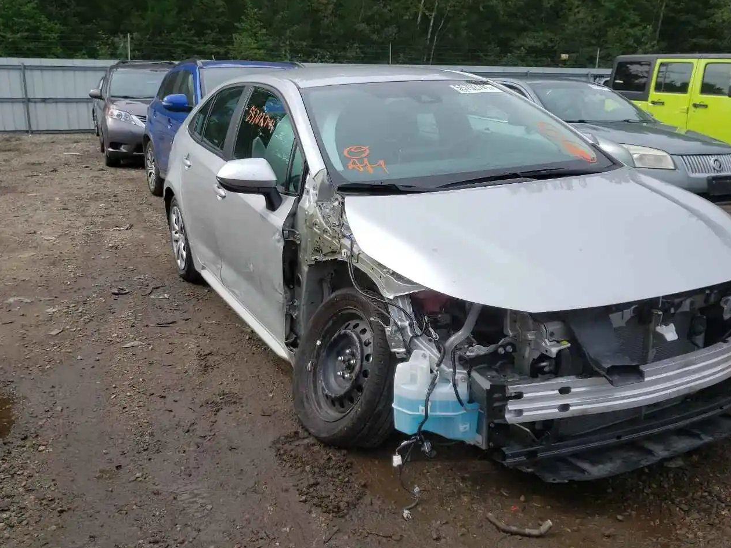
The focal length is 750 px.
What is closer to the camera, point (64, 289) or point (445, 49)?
point (64, 289)

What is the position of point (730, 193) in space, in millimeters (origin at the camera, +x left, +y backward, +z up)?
(-4148, -8474, 915)

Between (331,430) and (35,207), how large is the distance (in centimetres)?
738

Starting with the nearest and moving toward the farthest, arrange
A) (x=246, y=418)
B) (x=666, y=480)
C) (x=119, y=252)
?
(x=666, y=480) → (x=246, y=418) → (x=119, y=252)

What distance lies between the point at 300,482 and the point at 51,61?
708 inches

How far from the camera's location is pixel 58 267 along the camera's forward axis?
6898mm

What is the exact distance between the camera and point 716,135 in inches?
432

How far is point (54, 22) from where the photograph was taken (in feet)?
79.4

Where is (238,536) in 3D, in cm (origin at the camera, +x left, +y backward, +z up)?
(52, -304, -107)

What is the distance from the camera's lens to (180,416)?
4.10 m

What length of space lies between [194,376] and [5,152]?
40.6 feet

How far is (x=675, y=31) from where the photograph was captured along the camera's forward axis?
34.0 m

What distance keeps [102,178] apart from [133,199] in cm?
203

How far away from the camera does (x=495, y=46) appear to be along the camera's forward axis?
31966 millimetres

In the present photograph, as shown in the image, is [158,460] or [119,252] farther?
[119,252]

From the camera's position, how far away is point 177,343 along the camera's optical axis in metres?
5.13

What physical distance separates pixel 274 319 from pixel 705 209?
7.56 ft

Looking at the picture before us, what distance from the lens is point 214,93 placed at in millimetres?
5541

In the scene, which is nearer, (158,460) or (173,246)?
(158,460)

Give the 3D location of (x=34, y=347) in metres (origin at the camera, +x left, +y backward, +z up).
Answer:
(2.22, -5.06, -0.49)

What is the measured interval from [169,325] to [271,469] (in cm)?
224

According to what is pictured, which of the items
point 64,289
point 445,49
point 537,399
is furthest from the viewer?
point 445,49

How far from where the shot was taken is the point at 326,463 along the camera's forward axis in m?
3.52
